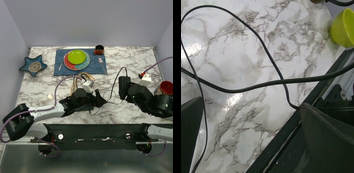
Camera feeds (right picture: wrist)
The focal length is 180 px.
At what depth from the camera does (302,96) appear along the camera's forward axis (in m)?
0.396

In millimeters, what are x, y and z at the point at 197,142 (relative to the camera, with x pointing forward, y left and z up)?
(230, 92, -74)

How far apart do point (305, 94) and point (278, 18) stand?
177 millimetres

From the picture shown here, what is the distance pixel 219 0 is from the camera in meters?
0.289

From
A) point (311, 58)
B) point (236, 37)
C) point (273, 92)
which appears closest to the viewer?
point (236, 37)

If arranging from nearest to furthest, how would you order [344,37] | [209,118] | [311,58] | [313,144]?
[313,144] → [209,118] → [311,58] → [344,37]

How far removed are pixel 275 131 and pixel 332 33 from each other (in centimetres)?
34.5

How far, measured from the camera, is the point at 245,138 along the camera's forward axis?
28.1 cm

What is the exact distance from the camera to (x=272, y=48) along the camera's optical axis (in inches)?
13.97

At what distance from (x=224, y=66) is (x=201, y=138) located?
112 millimetres

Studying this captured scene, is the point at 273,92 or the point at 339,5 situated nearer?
the point at 273,92

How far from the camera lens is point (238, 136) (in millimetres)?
274

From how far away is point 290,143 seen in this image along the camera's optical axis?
0.350 metres

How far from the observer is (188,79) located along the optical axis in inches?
9.27

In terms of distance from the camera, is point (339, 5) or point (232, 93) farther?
point (339, 5)

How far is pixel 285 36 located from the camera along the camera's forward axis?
15.32 inches

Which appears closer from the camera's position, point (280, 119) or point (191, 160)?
point (191, 160)

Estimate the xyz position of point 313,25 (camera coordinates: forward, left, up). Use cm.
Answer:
(47.6, -12.2, 16.1)

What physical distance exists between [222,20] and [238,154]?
214 millimetres

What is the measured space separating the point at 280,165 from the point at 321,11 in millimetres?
429

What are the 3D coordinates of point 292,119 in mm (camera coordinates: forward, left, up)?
(363, -49, -66)

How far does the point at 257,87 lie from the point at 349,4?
0.386 meters

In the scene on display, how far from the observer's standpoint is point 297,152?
0.357 meters
